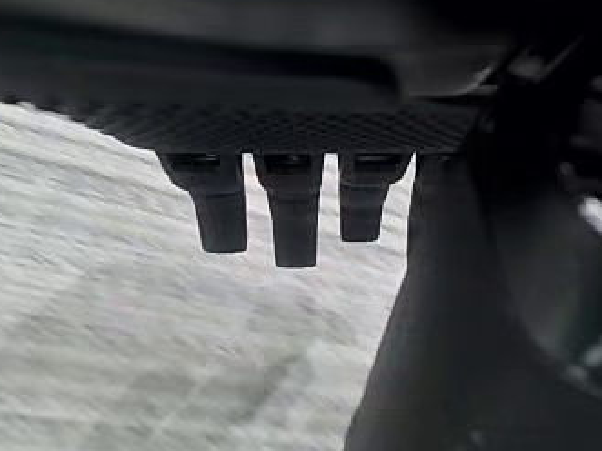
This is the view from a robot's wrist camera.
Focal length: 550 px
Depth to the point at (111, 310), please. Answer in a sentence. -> The camera is 22.0cm from the point at (111, 310).
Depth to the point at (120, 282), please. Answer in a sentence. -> The camera is 22.7cm from the point at (120, 282).
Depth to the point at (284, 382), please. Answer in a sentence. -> The camera is 22.7cm from the point at (284, 382).
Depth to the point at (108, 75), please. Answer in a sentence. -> The camera is 6.3cm from the point at (108, 75).
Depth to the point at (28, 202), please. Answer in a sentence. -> The camera is 23.1cm from the point at (28, 202).
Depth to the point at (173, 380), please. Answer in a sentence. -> The camera is 21.2cm from the point at (173, 380).
